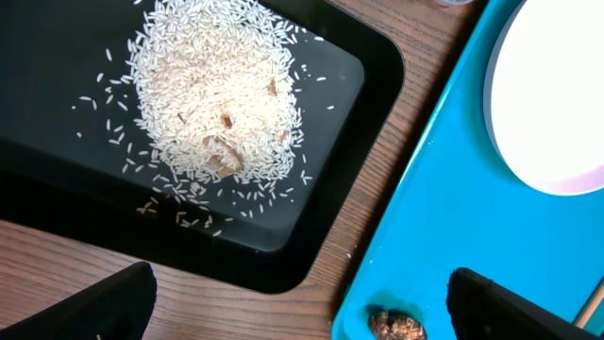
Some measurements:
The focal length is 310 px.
Input: What's the range from the camera to point (587,62)?
Output: 9.8 in.
Input: From point (587,62), how far is point (417,191)?
Output: 6.8 in.
Input: How far is point (386,313) from where the picture was taken?
Output: 11.0 in.
Input: Length of the straight line joining point (557,91) and point (570,41)?
Output: 1.5 in.
Input: Point (570,41): more than 7 in from the lens or not? Yes or no?
Output: Yes.
Input: Which one is closer up, point (557,91) or point (289,26)?
Output: Point (289,26).
Input: what's the real distance point (289,26) to point (386,313)
Output: 10.0 in.
